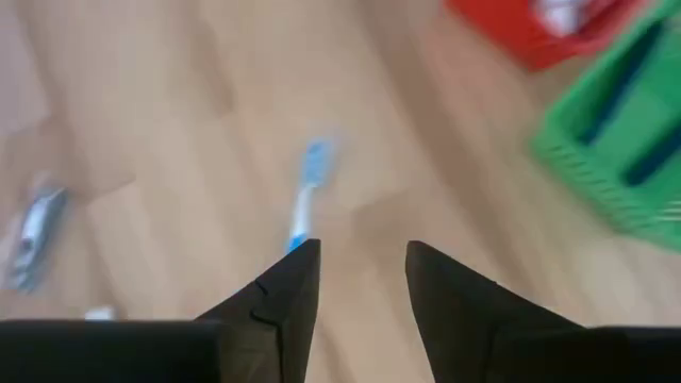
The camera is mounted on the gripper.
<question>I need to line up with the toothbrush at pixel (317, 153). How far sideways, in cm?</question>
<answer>Left: 2.5 cm.</answer>
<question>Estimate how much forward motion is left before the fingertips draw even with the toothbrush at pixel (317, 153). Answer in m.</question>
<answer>0.145 m.</answer>
